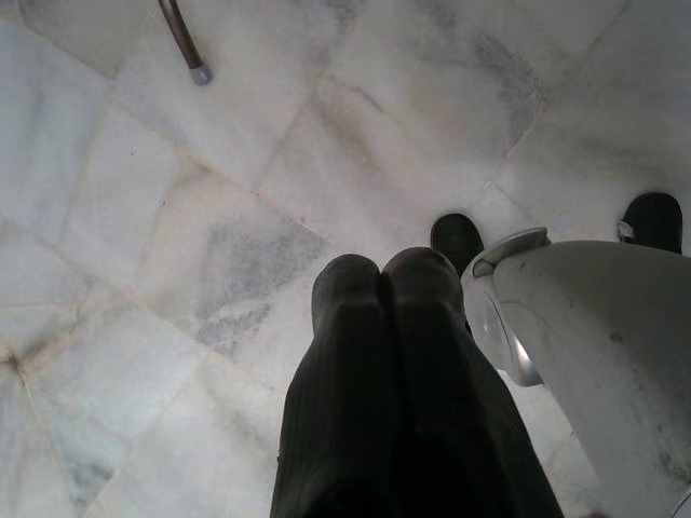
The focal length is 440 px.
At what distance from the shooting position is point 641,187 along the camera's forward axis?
1.841 ft

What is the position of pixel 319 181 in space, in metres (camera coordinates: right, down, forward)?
(-0.042, -0.105, 0.605)

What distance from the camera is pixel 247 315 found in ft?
2.129

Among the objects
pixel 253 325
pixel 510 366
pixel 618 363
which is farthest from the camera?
pixel 253 325

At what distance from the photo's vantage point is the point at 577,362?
155mm

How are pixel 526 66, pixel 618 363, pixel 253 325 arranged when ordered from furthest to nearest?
1. pixel 253 325
2. pixel 526 66
3. pixel 618 363

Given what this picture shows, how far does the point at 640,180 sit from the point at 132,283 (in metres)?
0.725

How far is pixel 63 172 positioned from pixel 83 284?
17.2 centimetres

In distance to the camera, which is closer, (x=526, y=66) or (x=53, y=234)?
(x=526, y=66)

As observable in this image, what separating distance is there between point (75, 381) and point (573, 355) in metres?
0.775

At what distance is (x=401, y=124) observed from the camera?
22.90 inches

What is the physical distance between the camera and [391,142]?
58.6 cm

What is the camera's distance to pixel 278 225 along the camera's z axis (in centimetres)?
62.2

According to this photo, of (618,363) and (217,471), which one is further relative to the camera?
(217,471)

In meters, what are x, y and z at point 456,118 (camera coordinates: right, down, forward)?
(0.139, -0.183, 0.572)

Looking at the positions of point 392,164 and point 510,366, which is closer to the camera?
point 510,366

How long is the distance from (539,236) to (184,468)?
0.672 metres

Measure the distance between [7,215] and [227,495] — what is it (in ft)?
1.838

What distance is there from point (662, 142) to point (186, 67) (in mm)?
632

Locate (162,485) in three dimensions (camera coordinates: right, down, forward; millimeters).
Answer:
(-304, 369, 711)

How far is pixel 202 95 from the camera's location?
0.606 meters

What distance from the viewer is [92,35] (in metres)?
0.613

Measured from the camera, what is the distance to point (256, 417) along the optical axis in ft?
2.209
